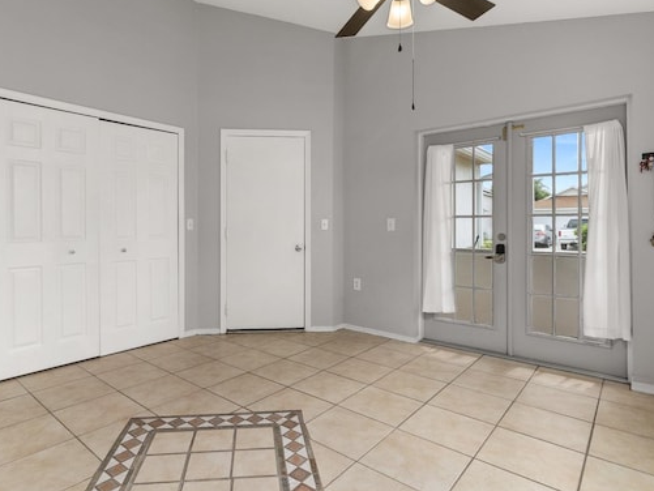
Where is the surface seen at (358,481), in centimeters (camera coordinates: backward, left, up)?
(-181, -13, -104)

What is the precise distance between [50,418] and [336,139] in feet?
11.2

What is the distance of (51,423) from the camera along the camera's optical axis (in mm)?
2180

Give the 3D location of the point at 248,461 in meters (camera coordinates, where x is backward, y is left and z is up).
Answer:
(-1.90, 0.38, -1.03)

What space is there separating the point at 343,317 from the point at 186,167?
7.52ft

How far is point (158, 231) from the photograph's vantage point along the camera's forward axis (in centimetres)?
366

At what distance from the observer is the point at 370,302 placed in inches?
167

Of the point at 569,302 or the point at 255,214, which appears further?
the point at 255,214

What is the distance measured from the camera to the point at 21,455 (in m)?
1.88

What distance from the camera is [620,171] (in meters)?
3.03

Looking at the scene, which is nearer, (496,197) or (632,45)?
(632,45)

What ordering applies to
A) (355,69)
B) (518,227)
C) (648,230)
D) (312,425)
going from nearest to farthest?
(312,425) → (648,230) → (518,227) → (355,69)

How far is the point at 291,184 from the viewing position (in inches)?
163

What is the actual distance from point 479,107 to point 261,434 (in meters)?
3.09

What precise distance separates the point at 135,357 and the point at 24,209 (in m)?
1.46

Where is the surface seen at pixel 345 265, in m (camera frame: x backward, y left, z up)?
(-4.41, -0.19, -0.22)

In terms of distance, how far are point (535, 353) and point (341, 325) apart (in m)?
1.82

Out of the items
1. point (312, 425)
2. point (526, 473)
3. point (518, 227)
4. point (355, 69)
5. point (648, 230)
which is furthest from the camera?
point (355, 69)

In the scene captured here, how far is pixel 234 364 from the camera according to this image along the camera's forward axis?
319cm

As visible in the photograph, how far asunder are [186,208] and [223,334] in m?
1.34

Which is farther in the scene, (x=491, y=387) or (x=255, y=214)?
(x=255, y=214)

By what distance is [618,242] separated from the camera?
3.05 metres

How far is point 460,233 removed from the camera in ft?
12.5
